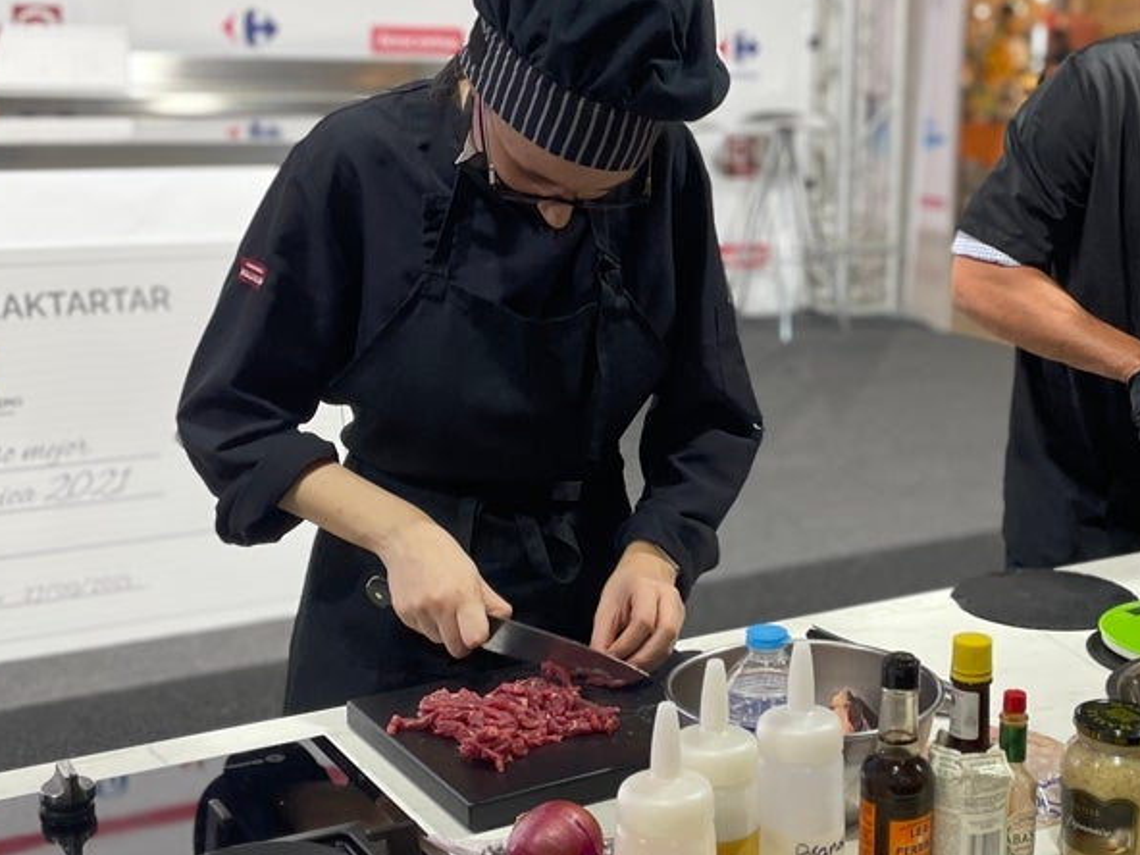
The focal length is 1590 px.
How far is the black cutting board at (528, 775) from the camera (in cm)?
146.0
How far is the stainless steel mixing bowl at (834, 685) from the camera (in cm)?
164.9
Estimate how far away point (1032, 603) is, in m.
2.059
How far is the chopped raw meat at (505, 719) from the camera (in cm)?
153.4
